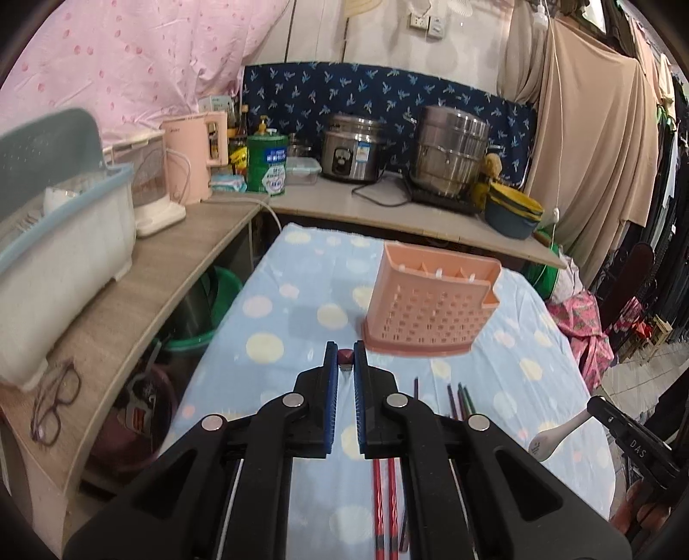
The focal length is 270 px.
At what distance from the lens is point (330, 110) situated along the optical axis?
1044 mm

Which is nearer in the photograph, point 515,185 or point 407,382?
point 407,382

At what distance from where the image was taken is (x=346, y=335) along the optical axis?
1.278ft

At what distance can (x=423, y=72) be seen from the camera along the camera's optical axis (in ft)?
3.145

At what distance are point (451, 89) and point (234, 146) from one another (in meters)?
0.986

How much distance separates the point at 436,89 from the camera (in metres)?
0.919

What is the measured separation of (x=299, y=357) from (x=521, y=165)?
1.271 meters

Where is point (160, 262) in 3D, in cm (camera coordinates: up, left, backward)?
(3.0, 33.3, -39.3)

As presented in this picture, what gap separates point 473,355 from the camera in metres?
0.389

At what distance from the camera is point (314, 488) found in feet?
0.687

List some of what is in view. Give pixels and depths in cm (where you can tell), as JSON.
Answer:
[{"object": "pink perforated utensil holder", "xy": [430, 306], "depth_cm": 31.7}, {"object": "rice cooker", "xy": [353, 148], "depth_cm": 87.4}, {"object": "dish rack", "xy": [51, 241]}, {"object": "blue dotted tablecloth", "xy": [297, 301], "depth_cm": 43.0}, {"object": "dark red chopstick", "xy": [345, 357], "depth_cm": 12.2}, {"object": "wooden counter", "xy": [142, 280], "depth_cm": 35.0}]

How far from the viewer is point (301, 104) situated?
3.397 feet

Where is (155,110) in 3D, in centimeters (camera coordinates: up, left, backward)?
(51.6, 57.9, -52.4)

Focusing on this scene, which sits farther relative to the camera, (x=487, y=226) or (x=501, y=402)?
(x=487, y=226)

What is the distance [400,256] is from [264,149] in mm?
554

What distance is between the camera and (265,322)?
384 millimetres

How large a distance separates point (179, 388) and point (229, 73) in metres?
1.213

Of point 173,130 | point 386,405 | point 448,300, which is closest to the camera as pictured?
point 386,405
